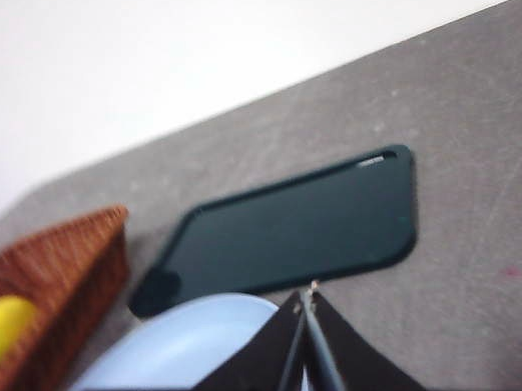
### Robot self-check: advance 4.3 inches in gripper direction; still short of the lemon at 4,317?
yes

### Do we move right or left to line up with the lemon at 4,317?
left

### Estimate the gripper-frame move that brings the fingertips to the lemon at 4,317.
10.2 inches left, 6.0 inches down, 9.0 inches forward

